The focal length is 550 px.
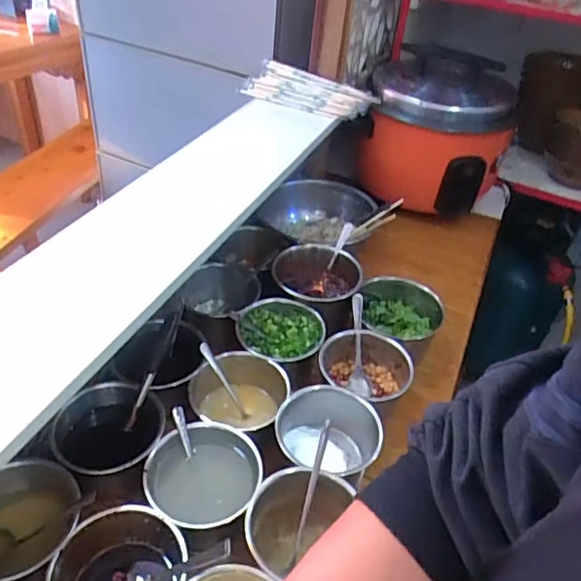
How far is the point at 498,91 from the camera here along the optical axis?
45.83 inches

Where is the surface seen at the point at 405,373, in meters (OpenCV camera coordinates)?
(0.169, 0.121, 0.809)

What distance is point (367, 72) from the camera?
146.8 centimetres

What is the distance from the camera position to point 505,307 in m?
1.558

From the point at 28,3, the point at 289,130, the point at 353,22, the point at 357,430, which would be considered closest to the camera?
the point at 357,430

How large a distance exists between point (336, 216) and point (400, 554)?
32.23 inches

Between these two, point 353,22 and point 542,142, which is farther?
point 542,142

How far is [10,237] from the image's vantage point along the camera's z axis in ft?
5.279

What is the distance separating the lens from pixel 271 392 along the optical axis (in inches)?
31.51

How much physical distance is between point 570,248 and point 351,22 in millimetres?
930

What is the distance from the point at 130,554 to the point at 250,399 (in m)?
0.265

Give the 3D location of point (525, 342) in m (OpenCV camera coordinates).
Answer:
(0.719, 0.160, 1.680)

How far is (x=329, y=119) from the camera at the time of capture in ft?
3.390

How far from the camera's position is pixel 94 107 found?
1.708 m

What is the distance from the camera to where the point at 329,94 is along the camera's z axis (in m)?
1.045

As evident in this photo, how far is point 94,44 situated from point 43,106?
3.671ft

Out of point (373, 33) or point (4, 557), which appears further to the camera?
point (373, 33)

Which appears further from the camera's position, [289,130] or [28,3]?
[28,3]

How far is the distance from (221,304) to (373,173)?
1.586 feet

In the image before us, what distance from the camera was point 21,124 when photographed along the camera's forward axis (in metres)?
2.479

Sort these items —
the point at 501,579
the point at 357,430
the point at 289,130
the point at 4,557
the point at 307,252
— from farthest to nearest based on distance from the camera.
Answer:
1. the point at 289,130
2. the point at 307,252
3. the point at 357,430
4. the point at 4,557
5. the point at 501,579

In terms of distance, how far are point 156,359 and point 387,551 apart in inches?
16.95

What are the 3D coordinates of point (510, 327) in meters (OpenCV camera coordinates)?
(0.644, 0.109, 1.607)
